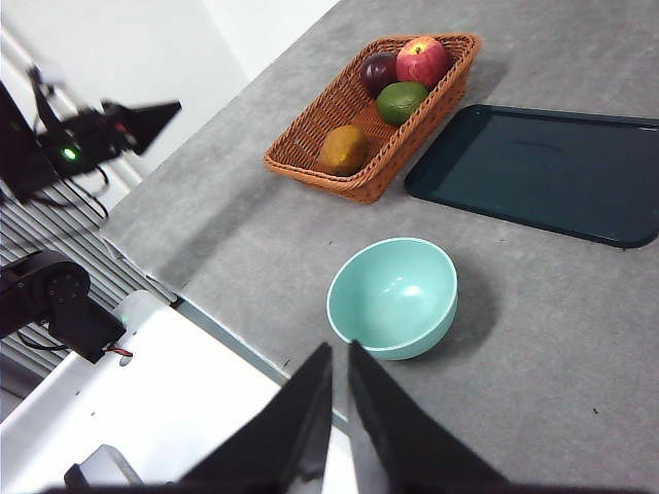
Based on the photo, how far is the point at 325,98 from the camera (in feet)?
2.209

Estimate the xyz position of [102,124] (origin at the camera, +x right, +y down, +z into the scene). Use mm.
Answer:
(-239, -124, 475)

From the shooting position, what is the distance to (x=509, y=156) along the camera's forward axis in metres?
0.526

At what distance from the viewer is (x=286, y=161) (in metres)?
0.650

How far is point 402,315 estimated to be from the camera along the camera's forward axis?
45.1 cm

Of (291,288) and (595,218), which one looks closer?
(595,218)

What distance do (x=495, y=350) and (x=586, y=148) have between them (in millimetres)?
248

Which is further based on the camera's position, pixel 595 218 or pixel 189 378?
pixel 189 378

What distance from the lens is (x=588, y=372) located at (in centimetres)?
35.4

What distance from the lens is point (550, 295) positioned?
15.96 inches

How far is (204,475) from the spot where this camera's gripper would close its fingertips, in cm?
5.9

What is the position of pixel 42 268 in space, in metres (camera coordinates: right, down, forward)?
(-0.314, 0.024, 0.497)

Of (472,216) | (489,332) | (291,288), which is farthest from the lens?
(291,288)

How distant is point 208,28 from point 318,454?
5.473ft

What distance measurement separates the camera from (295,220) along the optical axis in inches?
24.24

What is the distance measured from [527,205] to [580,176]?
0.059 meters

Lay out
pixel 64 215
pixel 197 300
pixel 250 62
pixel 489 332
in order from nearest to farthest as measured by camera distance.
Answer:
pixel 489 332
pixel 197 300
pixel 64 215
pixel 250 62

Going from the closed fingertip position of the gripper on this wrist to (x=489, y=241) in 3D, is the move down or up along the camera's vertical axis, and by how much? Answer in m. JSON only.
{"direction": "up", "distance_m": 0.034}

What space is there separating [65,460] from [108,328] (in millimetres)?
153

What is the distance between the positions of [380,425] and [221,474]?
27 millimetres

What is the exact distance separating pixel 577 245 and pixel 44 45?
4.613 feet

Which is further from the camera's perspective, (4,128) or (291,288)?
(291,288)

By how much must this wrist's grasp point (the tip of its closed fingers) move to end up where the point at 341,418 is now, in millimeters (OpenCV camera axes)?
(2, 124, 290)

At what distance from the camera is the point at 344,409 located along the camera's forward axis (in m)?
0.417

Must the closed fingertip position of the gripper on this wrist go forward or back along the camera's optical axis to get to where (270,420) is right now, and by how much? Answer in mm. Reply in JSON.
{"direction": "back", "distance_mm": 41}

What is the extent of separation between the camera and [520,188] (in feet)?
1.608

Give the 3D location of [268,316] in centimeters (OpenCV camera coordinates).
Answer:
(-7.9, 8.0, 52.4)
